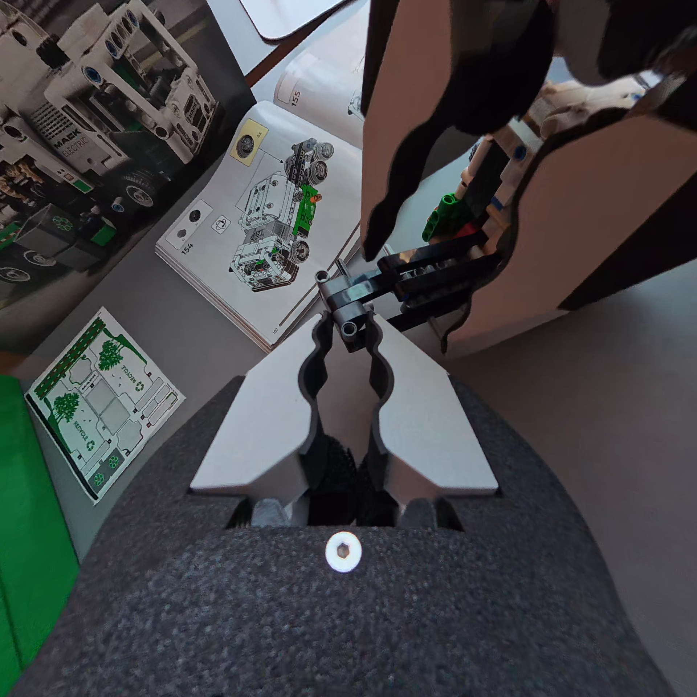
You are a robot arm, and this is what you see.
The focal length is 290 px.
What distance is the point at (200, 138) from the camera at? About 28.5 cm
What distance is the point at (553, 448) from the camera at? About 19.1 cm
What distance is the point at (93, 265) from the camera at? About 29.0 cm
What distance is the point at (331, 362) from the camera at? About 23.5 cm
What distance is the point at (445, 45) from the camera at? About 7.1 cm
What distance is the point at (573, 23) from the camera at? About 7.1 cm
